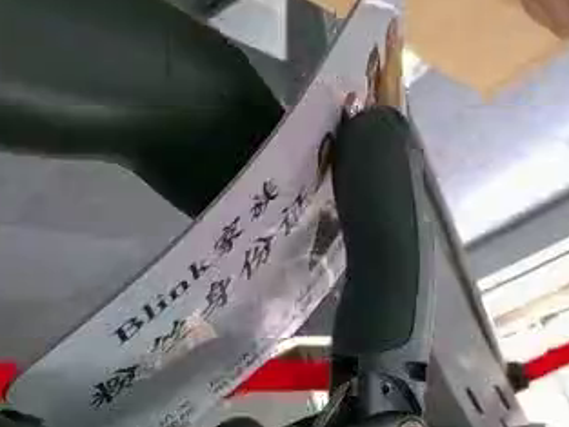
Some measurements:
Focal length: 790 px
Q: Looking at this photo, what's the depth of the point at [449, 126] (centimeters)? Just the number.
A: 242.3
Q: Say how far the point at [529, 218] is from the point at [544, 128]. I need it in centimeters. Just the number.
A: 83.8
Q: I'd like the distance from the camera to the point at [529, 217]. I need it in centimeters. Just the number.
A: 335.7
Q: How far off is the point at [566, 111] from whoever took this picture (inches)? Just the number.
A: 101.6
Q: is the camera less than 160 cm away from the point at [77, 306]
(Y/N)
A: N.
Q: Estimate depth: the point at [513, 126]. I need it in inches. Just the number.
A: 100.5
